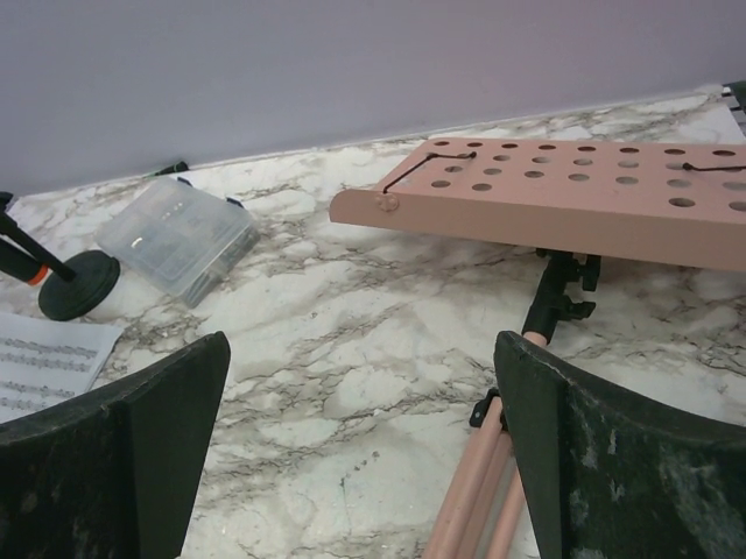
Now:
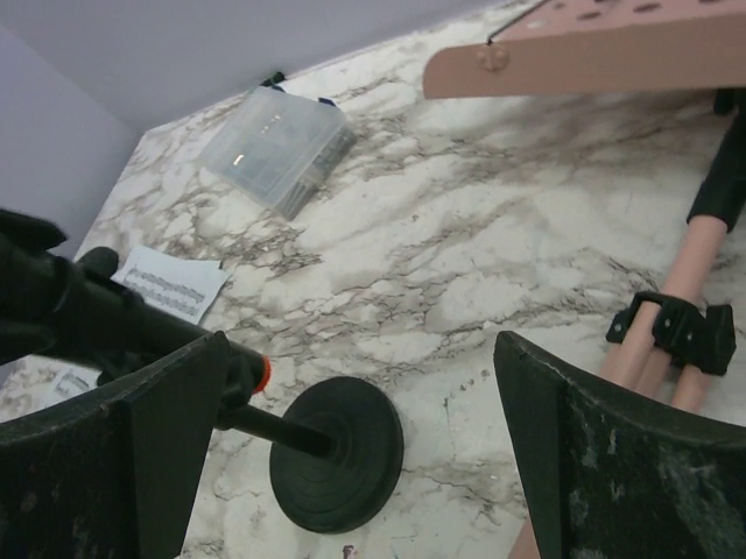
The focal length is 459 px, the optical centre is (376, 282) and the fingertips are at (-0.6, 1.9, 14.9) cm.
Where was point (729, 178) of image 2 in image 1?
[546, 306]
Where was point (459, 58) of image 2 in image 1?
[361, 198]
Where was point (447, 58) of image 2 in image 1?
[350, 197]
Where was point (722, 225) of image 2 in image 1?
[543, 339]
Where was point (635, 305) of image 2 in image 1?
[489, 397]
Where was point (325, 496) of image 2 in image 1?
out of view
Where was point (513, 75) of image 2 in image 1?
[402, 216]
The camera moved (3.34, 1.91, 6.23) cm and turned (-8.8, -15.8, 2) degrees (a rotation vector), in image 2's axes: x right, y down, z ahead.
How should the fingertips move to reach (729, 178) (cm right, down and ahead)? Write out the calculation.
Match in image 1: (546, 306)
Lens distortion: small
With the camera's turn undone = (546, 306) rotated by (8.8, 15.8, -2) degrees = (712, 224)
Shift in y = 224 - 178 = 46 px
Pixels from centre = 224 - 282 = -58 px
Depth = (focal length * move down - pixels from centre * move ahead) / shift = (459 * 1.91 - (-58) * 6.23) / 46 = (876.69 - (-361.34)) / 46 = 1238.03 / 46 = 26.9 cm
Right of the camera ~ 21.0 cm
Down from the camera ~ -6.2 cm
From the fingertips = (right, down, depth) - fingertips = (21.0, -6.2, 26.9) - (-0.6, 1.9, 14.9) = (21.6, -8.1, 12.0) cm
Is that point where the fingertips would close? no
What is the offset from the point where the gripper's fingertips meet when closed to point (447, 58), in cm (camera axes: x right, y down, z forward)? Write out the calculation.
Match in image 1: (350, 197)
Lens distortion: small
With the camera's turn undone = (350, 197) rotated by (8.8, 15.8, -2) degrees = (476, 117)
Shift in y = 117 - 58 = 59 px
Pixels from centre = 117 - 282 = -165 px
Depth = (focal length * move down - pixels from centre * move ahead) / shift = (459 * 1.91 - (-165) * 6.23) / 59 = (876.69 - (-1027.95)) / 59 = 1904.64 / 59 = 32.3 cm
Right of the camera ~ 5.0 cm
Down from the camera ~ -16.0 cm
From the fingertips = (right, down, depth) - fingertips = (5.0, -16.0, 32.3) - (-0.6, 1.9, 14.9) = (5.6, -17.9, 17.4) cm
Is that point where the fingertips would close? no
